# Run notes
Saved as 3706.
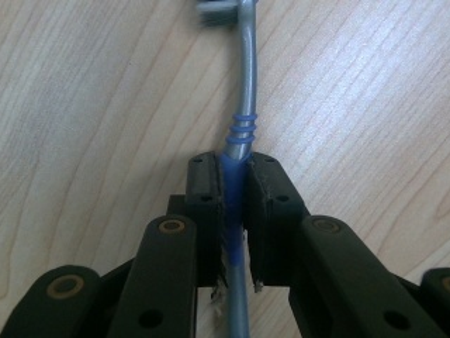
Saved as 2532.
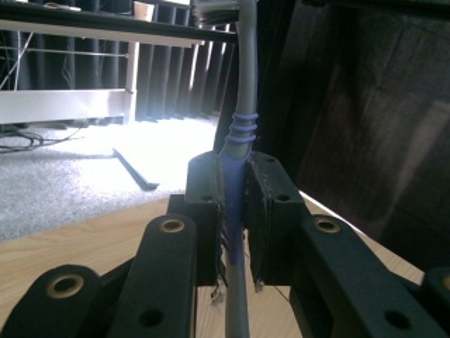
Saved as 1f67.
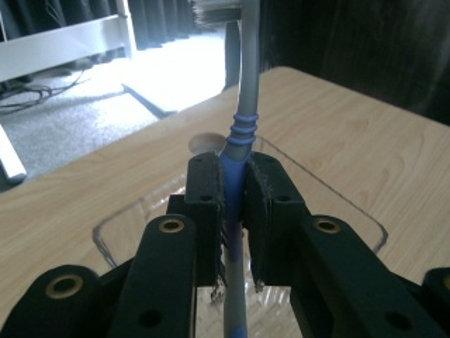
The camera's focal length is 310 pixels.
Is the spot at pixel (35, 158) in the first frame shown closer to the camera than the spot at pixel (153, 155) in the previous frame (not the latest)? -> yes
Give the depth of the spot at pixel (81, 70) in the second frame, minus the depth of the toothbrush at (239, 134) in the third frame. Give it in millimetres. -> 1608 mm
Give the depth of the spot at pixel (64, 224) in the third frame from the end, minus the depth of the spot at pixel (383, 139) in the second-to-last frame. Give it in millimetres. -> -1160 mm
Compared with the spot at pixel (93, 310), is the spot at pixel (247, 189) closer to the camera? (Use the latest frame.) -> no
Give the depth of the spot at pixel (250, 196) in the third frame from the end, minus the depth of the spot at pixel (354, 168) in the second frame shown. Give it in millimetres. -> -1288 mm
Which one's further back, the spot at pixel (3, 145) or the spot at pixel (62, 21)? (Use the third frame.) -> the spot at pixel (62, 21)
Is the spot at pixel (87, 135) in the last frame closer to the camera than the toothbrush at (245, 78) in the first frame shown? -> no
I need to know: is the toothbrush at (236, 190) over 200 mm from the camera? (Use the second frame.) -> no
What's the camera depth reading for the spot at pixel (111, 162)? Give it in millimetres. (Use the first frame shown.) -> 105 mm
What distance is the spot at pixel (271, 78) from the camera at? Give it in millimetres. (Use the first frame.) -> 103 mm
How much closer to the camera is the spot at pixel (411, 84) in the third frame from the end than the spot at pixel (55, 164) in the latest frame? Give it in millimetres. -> 1112 mm
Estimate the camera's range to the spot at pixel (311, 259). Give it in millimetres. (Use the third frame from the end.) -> 66 mm
